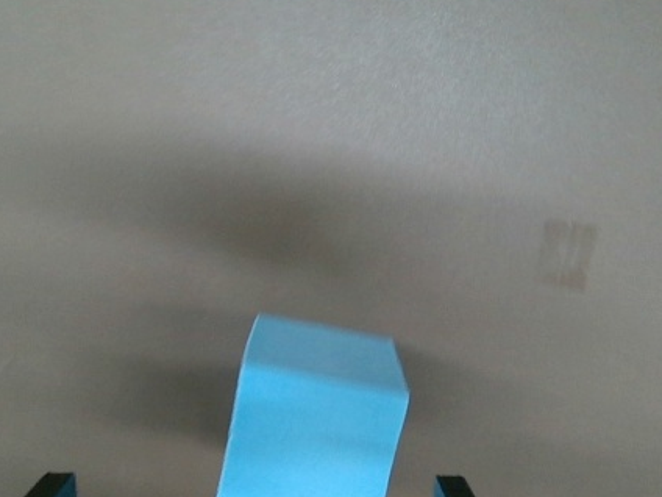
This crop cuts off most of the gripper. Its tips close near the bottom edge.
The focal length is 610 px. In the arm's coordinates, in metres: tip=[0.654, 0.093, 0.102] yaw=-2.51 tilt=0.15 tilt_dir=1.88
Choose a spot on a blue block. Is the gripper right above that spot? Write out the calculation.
Blue block: pixel (309, 427)
Spot straight below the gripper: (275, 386)
Error right in the image ≈ 0.012 m
Error up in the image ≈ -0.016 m
Image right, in the arm's axes = (cos(yaw), sin(yaw)) = (cos(-2.51), sin(-2.51)) = (-0.807, -0.590)
Image up, in the arm's axes = (-sin(yaw), cos(yaw)) = (0.590, -0.807)
Move = error right · image right + error up · image up = 0.012 · (-0.807, -0.590) + (-0.016) · (0.590, -0.807) = (-0.019, 0.006) m
Target = tip + move = (0.654, 0.093) + (-0.019, 0.006) = (0.635, 0.099) m
Length of the move = √((-0.019)² + 0.006²) = 0.01992 m
Lined up (within 0.02 m)? 0.01992 < 0.02, so yes
